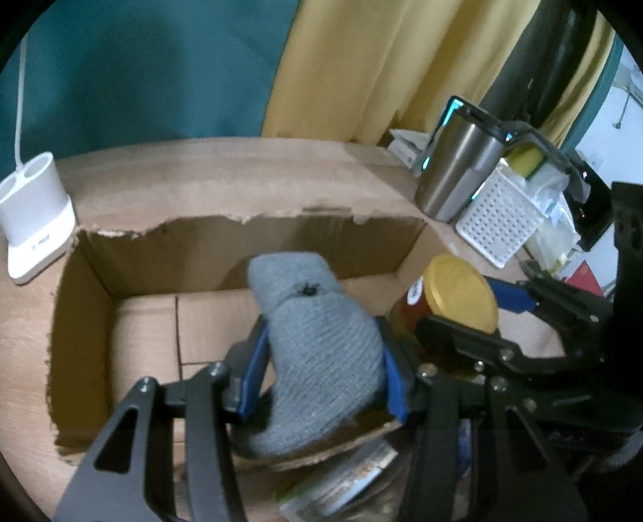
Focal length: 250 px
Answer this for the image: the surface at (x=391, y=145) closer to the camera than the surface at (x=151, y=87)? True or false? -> False.
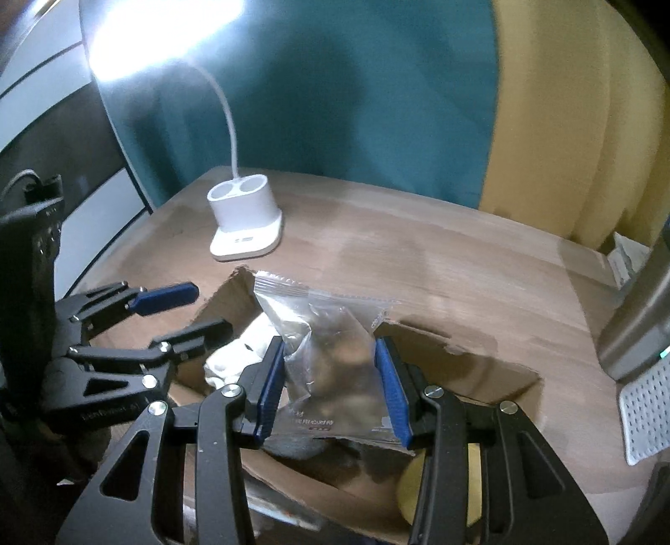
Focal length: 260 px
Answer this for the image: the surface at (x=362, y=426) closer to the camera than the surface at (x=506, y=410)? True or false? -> False.
